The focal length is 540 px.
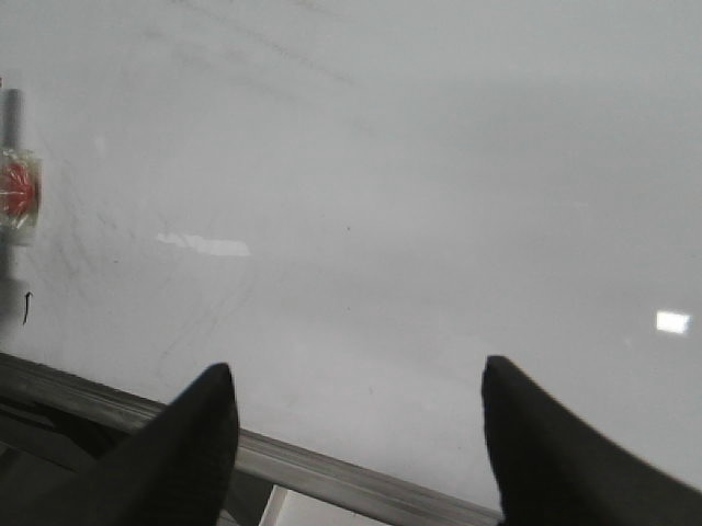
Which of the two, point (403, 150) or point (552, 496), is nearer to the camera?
point (552, 496)

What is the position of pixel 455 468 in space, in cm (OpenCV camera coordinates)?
(4.5, 9.8, 24.3)

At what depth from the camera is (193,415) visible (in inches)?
3.37

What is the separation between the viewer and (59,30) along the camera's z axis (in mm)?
299

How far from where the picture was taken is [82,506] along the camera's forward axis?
0.208ft

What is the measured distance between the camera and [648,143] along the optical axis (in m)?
0.212

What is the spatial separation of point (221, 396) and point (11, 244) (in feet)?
0.942

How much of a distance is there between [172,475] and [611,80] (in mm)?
213

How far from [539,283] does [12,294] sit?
297 millimetres

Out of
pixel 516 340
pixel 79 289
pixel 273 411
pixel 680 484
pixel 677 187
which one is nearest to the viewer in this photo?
pixel 680 484

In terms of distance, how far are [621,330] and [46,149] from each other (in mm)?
311

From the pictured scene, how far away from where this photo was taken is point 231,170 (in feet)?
0.893

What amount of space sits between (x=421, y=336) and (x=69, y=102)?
232 mm

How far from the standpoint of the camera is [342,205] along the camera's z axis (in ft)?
0.834

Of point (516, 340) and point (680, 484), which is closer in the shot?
point (680, 484)

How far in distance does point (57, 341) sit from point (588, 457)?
313 mm

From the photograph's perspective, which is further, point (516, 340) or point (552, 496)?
point (516, 340)

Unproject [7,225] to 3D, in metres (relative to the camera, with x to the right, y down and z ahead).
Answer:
(-0.206, -0.016, 0.320)

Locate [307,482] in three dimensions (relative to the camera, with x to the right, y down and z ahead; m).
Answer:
(-0.023, 0.110, 0.256)

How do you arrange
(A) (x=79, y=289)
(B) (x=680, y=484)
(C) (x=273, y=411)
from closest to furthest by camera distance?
(B) (x=680, y=484) → (C) (x=273, y=411) → (A) (x=79, y=289)

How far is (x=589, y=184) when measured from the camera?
21.9cm

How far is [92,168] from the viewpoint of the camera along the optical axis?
0.982 feet

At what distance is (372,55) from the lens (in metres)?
0.245
